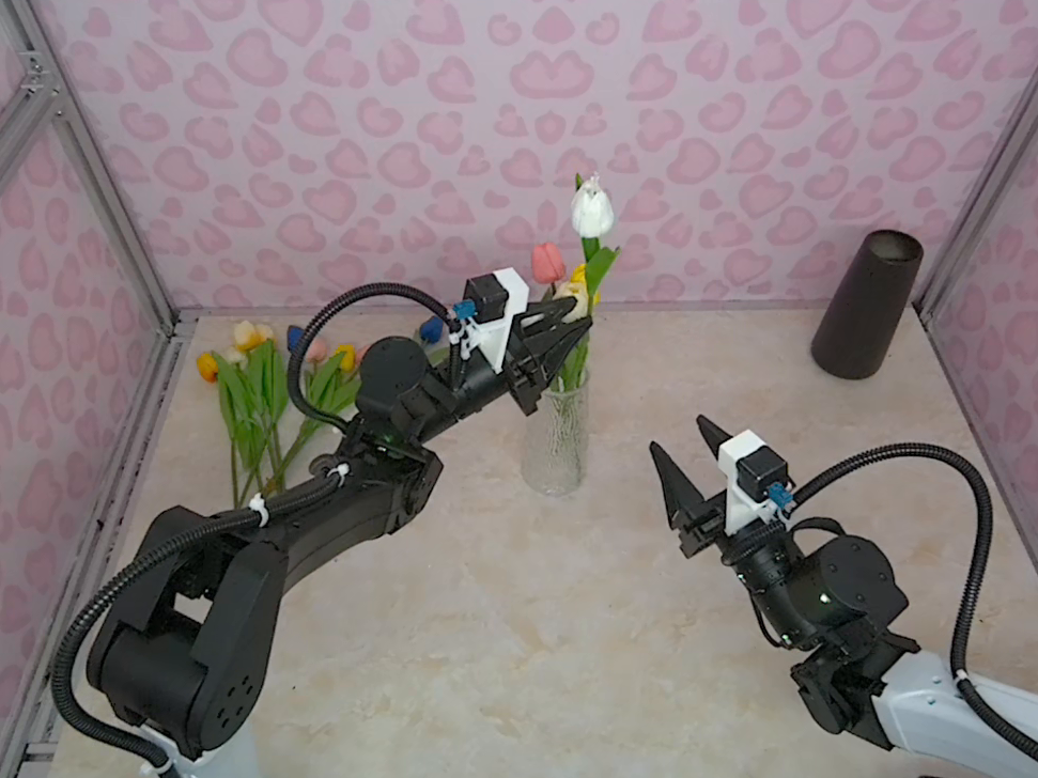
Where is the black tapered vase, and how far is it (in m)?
(874, 284), 1.034 m
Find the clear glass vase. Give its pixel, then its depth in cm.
(555, 454), 101.2 cm
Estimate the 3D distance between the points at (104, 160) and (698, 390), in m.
0.855
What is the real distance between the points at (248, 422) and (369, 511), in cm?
49.5
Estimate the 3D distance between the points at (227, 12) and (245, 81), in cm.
8.7
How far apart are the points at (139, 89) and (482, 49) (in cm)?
42.3
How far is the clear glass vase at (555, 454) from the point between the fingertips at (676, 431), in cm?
29.2
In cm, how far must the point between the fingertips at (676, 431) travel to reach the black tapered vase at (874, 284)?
46.6
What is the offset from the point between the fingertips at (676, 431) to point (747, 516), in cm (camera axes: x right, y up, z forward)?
4.6, -6.8, -6.6
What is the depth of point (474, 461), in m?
1.054
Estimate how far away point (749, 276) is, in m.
1.232
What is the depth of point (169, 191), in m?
1.088
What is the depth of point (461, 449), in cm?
106.9
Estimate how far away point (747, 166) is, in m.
1.082
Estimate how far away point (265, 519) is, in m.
0.534
